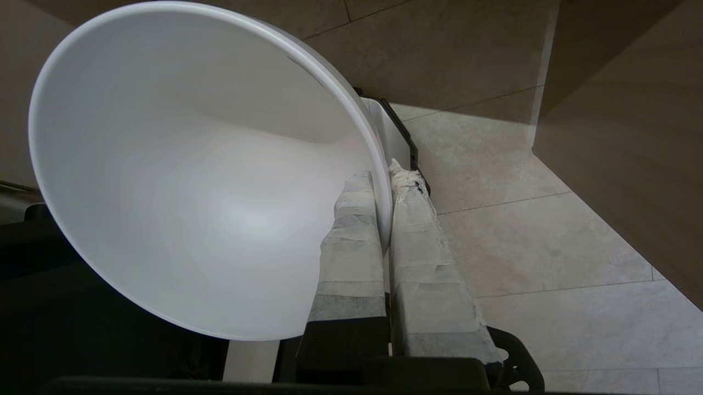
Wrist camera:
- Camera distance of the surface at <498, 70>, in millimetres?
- 1033 millimetres.
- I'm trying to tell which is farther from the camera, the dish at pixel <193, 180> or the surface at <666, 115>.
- The surface at <666, 115>.
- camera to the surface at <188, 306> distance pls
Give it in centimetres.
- 16.5 centimetres.
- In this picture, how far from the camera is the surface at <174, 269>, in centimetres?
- 16.6 centimetres.
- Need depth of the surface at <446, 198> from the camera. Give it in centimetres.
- 119.1 centimetres.
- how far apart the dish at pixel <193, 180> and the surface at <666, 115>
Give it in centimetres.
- 52.6 centimetres.
